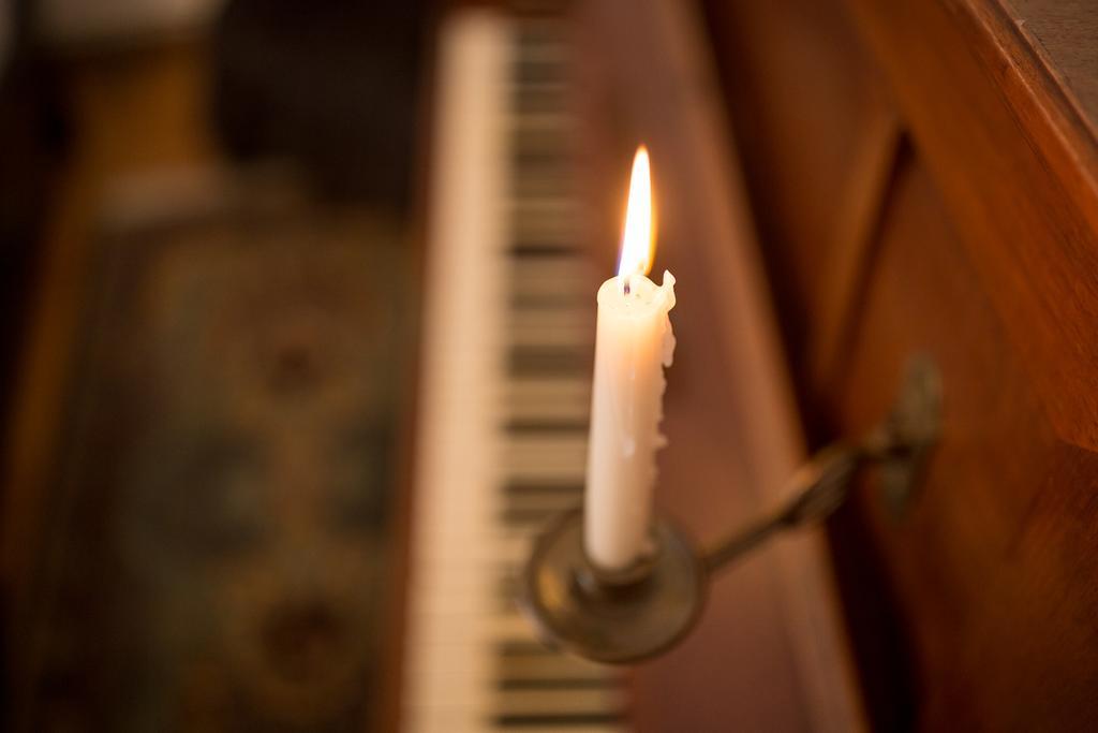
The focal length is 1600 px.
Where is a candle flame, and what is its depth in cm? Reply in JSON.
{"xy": [638, 221], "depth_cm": 51.8}
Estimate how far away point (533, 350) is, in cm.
132.7
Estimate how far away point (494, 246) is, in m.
1.40
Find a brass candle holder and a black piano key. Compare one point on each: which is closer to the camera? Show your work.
Brass candle holder: pixel (690, 569), depth ≈ 60.9 cm
Black piano key: pixel (559, 683), depth ≈ 108.9 cm
Depths: 60.9 < 108.9
Closer: brass candle holder
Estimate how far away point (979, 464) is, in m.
0.71
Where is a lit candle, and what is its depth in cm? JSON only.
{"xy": [627, 391], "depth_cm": 51.4}
